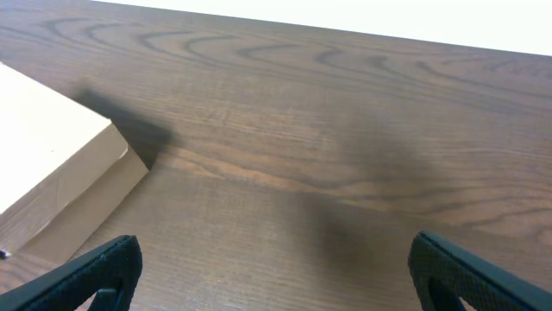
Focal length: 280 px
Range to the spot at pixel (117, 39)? approx. 0.510 metres
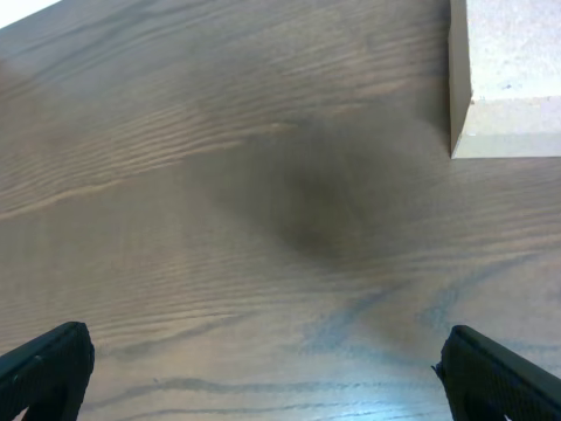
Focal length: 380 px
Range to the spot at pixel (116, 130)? approx. 0.480 metres
